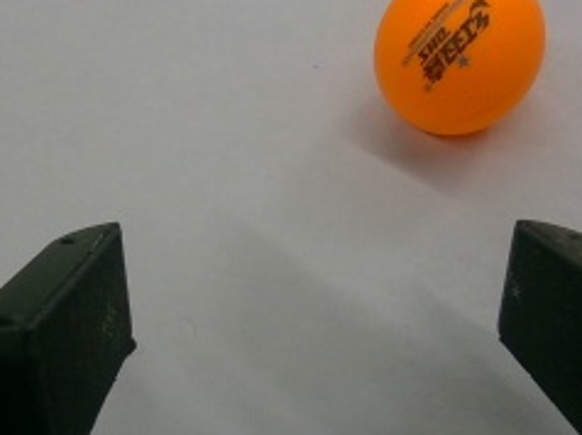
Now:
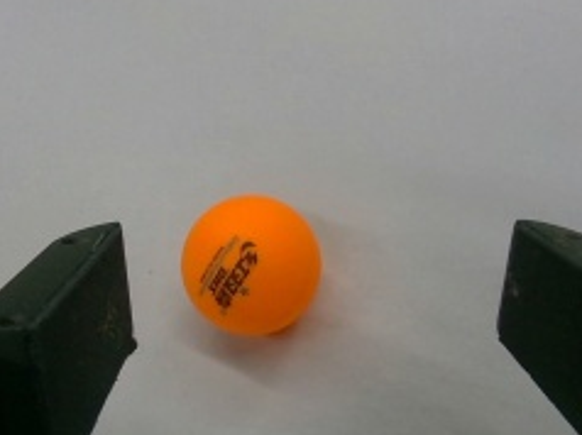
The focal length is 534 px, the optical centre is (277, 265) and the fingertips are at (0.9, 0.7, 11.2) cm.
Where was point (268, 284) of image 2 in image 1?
[487, 61]
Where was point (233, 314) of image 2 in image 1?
[437, 92]
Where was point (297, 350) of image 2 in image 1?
[484, 162]
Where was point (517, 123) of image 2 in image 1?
out of view
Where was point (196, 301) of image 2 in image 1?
[387, 83]
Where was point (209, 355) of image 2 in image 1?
[380, 157]
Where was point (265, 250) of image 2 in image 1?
[497, 15]
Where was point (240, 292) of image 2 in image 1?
[458, 61]
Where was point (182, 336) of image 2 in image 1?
[350, 134]
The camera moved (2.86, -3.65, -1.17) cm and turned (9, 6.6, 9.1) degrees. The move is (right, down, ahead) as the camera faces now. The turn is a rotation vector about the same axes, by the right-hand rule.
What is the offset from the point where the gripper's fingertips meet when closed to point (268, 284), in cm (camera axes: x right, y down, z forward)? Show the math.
In image 1: (487, 61)
Lens distortion: small
With the camera's turn undone = (487, 61) rotated by (-9, -6.6, -9.1) degrees = (385, 134)
Disparity in y = 134 − 284 = -150 px
Pixels from centre = 134 − 265 = -131 px
Depth = (focal length × move down − pixels from centre × move ahead) / disparity = (534 × (-3.65) − (-131) × (-1.17)) / (-150) = (-1949.1 − 153.27) / (-150) = -2102.37 / (-150) = 14.0 cm
Right of the camera = (x − centre x) × depth / focal length = (268 − 277) × 14.0 / 534 = -0.2 cm
Down from the camera = (y − centre y) × depth / focal length = (284 − 265) × 14.0 / 534 = 0.5 cm
Offset = (right, down, depth) − fingertips = (-0.2, 0.5, 14.0) − (0.9, 0.7, 11.2) = (-1.1, -0.2, 2.8) cm
Between the fingers? no
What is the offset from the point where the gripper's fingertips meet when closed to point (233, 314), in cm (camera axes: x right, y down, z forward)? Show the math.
In image 1: (437, 92)
Lens distortion: small
With the camera's turn undone = (437, 92) rotated by (-9, -6.6, -9.1) degrees = (346, 167)
Disparity in y = 167 − 314 = -147 px
Pixels from centre = 167 − 265 = -98 px
Depth = (focal length × move down − pixels from centre × move ahead) / disparity = (534 × (-3.65) − (-98) × (-1.17)) / (-147) = (-1949.1 − 114.66) / (-147) = -2063.76 / (-147) = 14.0 cm
Right of the camera = (x − centre x) × depth / focal length = (233 − 277) × 14.0 / 534 = -1.2 cm
Down from the camera = (y − centre y) × depth / focal length = (314 − 265) × 14.0 / 534 = 1.3 cm
Offset = (right, down, depth) − fingertips = (-1.2, 1.3, 14.0) − (0.9, 0.7, 11.2) = (-2.1, 0.6, 2.8) cm
Between the fingers? no
